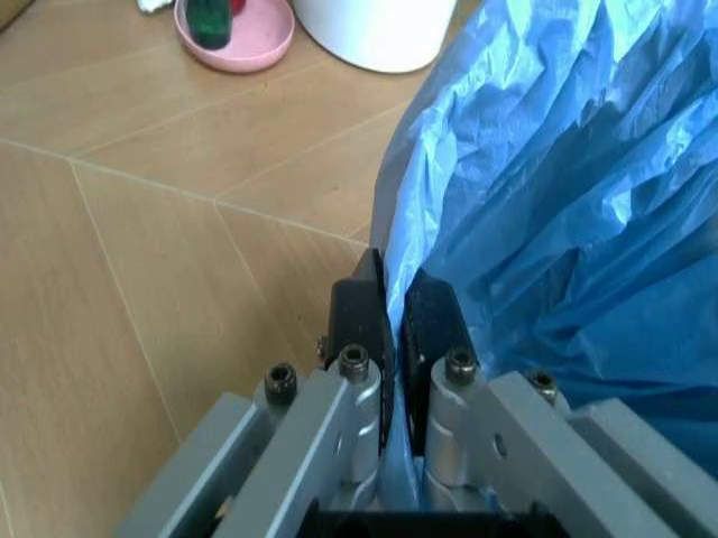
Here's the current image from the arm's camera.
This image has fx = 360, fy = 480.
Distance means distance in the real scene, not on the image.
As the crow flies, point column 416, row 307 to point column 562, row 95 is 12 centimetres.
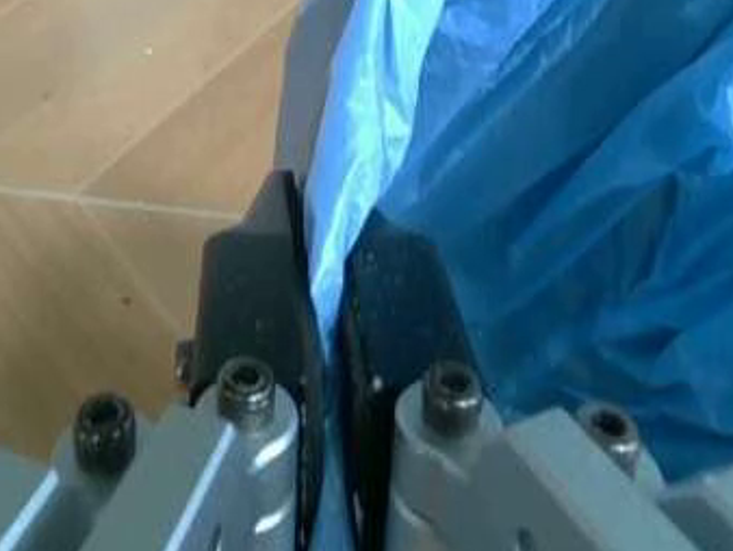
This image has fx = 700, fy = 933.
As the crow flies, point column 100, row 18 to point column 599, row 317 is 48 centimetres.
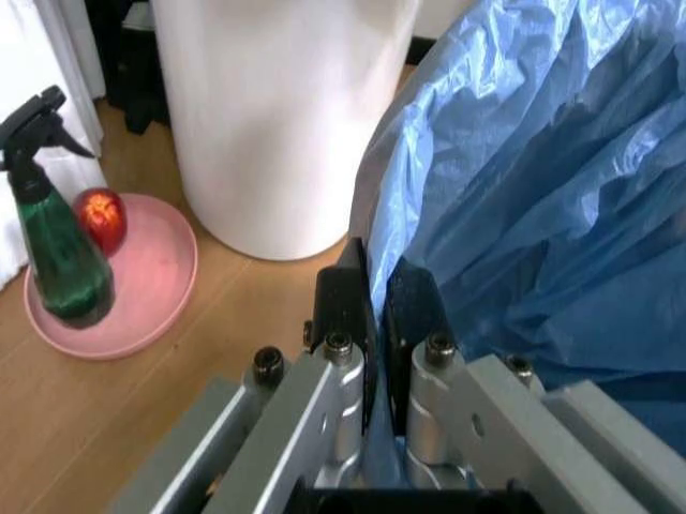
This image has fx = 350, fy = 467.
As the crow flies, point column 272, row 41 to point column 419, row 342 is 34 centimetres.
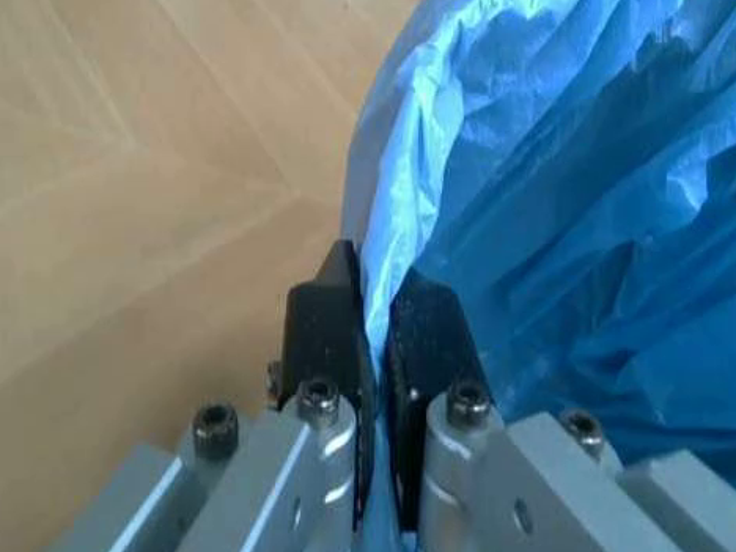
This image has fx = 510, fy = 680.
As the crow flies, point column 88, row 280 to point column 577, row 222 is 47 centimetres.
